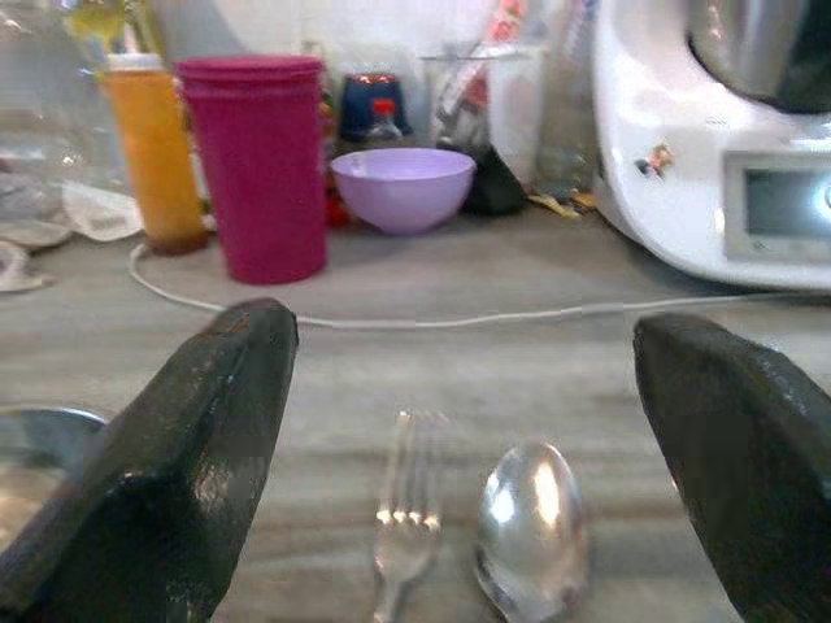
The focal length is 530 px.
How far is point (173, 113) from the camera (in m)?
0.435
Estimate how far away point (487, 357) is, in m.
0.322
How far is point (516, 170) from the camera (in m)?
0.590
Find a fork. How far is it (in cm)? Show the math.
Location: (405, 505)
Endpoints: (375, 515), (440, 519)
Size in the image = √((440 − 375)² + (519 − 515)²) = 65 px
Real size ≈ 2.6 cm
Distance from the camera = focal length × real size ÷ size in the image = 530 × 2.6 ÷ 65 = 21.2 cm
